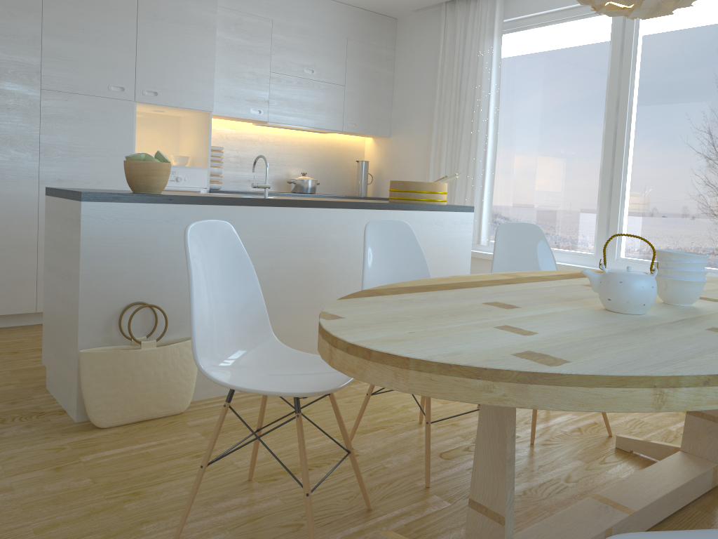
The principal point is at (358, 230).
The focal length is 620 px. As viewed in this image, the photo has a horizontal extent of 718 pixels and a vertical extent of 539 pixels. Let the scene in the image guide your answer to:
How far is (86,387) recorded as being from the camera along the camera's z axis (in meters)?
2.46

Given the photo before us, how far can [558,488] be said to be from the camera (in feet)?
7.21

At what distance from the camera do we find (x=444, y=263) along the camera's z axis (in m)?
3.88

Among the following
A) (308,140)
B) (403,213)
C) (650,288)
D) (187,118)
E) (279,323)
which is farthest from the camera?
(308,140)

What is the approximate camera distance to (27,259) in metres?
4.02

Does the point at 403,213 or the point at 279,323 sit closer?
the point at 279,323

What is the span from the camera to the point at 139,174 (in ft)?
8.93

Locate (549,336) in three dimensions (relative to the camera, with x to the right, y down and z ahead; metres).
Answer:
(0.41, 0.23, 1.33)

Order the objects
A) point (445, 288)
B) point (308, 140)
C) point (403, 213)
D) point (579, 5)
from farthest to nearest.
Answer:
point (308, 140) → point (579, 5) → point (403, 213) → point (445, 288)

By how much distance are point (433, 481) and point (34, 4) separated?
369 centimetres

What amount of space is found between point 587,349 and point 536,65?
13.6 feet

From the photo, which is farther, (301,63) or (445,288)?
(301,63)

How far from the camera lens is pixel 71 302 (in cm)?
260

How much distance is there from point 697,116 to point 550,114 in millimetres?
1099

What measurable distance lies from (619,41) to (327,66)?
8.06 ft

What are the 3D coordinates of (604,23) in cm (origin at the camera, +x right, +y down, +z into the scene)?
(178, -150, 451)

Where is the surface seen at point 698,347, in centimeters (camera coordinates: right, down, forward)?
(72, 25, 131)

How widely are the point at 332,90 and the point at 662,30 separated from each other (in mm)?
2726

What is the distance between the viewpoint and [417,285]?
1.96 m

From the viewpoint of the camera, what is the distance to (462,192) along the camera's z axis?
529 centimetres

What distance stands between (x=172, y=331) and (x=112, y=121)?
210 centimetres

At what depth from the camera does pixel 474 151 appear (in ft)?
17.1

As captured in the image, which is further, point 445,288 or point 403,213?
point 403,213
